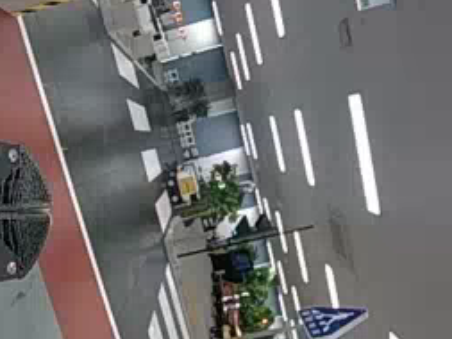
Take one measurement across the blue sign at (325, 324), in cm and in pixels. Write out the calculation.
Real size: about 37.2 cm
Opposite edges: (304, 324), (356, 324)
Size in the image = 356 - 304 = 52 px
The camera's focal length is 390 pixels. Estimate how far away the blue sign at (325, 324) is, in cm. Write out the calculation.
Depth = focal length * real size / size in the image = 390 * 37.2 / 52 = 279.0 cm
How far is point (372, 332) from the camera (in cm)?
528.6
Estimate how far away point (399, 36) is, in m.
2.888
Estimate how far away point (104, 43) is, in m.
5.985
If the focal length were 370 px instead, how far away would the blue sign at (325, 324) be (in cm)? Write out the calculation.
Depth = focal length * real size / size in the image = 370 * 37.2 / 52 = 264.7 cm
